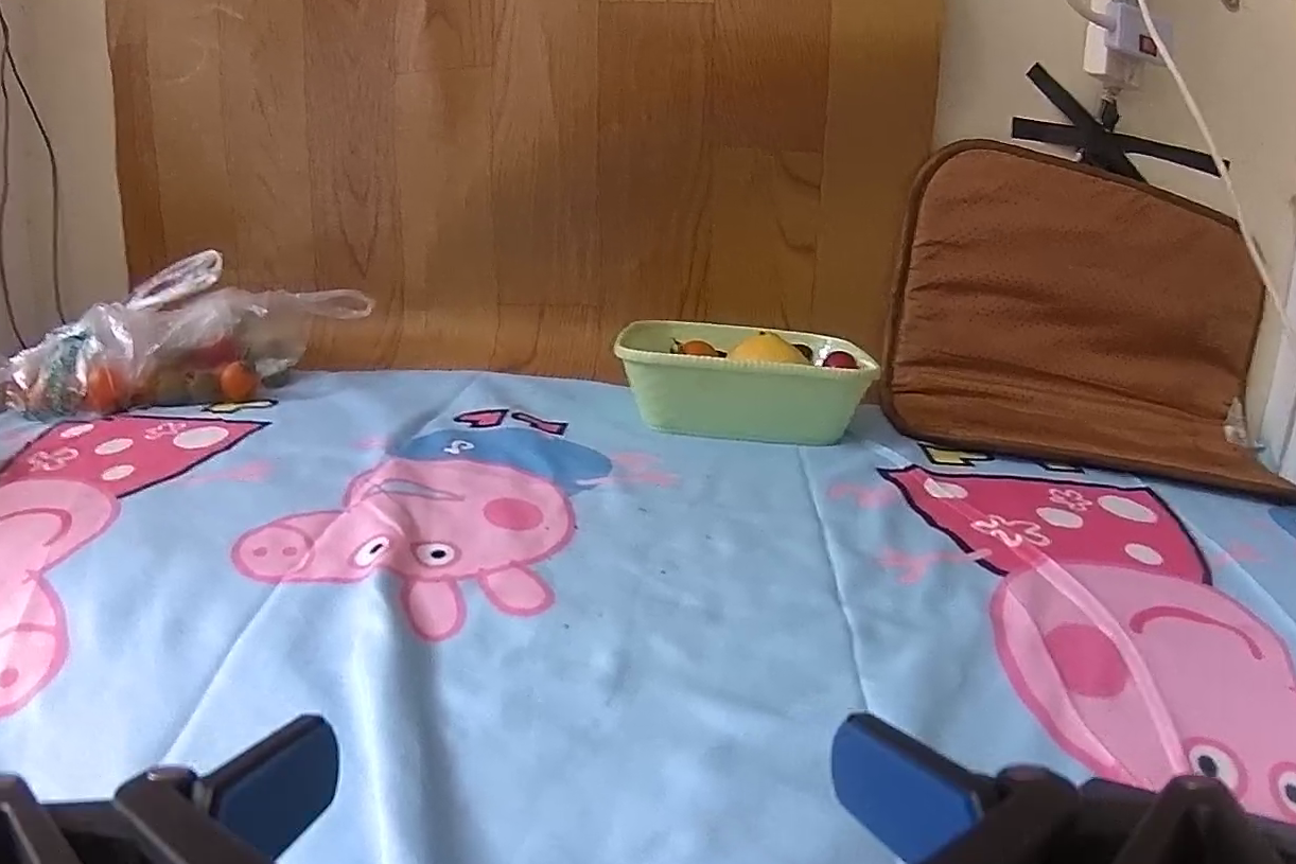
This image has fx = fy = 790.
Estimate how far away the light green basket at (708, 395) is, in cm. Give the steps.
True size: about 15.3 cm
Opposite edges: (626, 372), (865, 395)
Size in the image = sqrt((865 - 626)^2 + (395 - 372)^2) = 240 px
Distance = focal length * true size / size in the image = 790 * 15.3 / 240 = 50.4 cm
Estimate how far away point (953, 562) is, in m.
0.35
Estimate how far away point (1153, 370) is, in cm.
57.1
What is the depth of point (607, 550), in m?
0.35
